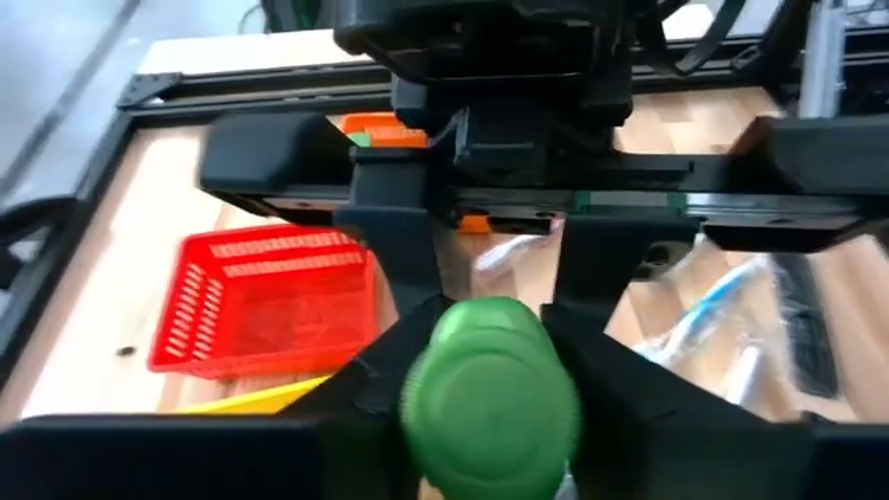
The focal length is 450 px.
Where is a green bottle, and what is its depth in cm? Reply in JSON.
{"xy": [489, 393], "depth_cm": 6.4}
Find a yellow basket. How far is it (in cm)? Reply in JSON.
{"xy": [260, 397], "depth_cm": 27.7}
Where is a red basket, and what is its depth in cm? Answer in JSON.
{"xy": [270, 313], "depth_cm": 37.3}
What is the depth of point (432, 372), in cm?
6.6
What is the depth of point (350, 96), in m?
0.513
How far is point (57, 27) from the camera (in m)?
2.331
